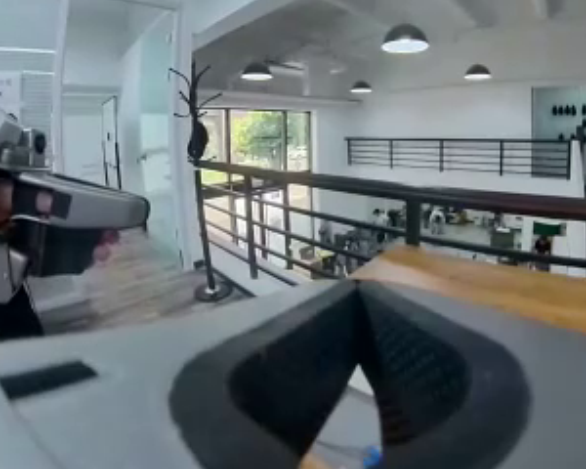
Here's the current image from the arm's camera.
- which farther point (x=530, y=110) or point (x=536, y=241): point (x=536, y=241)
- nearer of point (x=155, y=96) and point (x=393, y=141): point (x=155, y=96)
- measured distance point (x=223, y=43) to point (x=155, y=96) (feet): 8.3
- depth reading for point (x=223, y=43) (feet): 14.2
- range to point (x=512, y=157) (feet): 16.0
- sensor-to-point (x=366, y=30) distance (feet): 15.6
